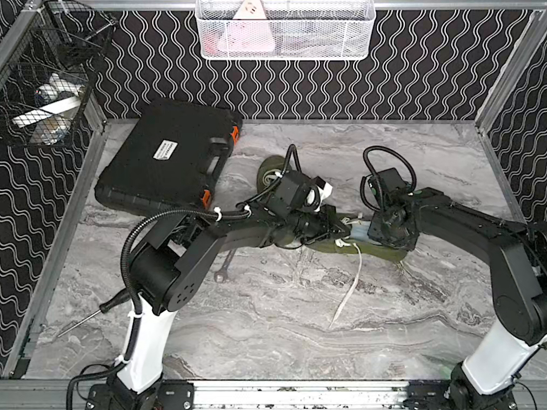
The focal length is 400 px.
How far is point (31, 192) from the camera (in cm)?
92.1
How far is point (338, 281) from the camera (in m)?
0.919
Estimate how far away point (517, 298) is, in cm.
48.2
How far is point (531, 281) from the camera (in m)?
0.486
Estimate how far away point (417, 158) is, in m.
1.158
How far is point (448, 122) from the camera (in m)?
1.243
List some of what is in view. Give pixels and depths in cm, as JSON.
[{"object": "white wire basket", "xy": [233, 25], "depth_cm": 91.1}, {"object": "pink triangle card", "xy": [249, 31], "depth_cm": 88.1}, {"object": "white items in black basket", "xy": [55, 102], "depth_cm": 76.1}, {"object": "black tool case", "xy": [166, 139], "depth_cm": 108.9}, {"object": "black wire basket", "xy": [37, 91], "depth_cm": 85.5}]
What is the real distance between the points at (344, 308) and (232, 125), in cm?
55.8
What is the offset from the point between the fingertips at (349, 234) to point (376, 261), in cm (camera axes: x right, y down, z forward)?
7.1, 7.0, 3.7
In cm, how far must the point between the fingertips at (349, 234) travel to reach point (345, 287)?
12.0
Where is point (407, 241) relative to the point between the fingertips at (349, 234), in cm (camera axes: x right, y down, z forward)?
11.5, 0.6, -5.2
